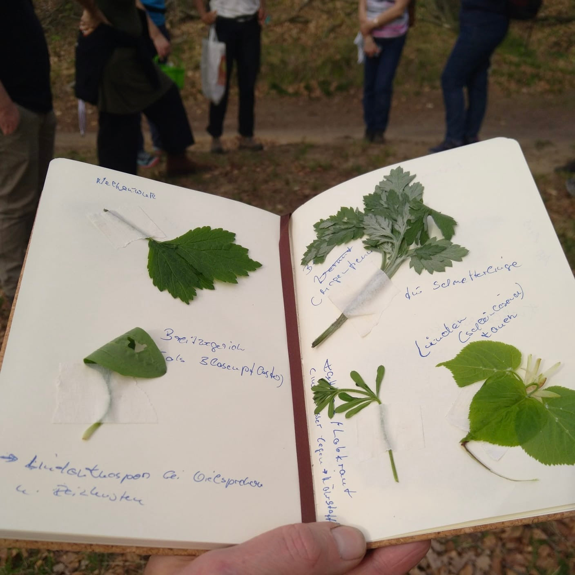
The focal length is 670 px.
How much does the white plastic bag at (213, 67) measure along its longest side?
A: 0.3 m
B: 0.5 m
B
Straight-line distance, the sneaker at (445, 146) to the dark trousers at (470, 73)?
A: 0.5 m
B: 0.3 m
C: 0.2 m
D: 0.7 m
A
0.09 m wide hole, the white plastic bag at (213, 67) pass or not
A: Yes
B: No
B
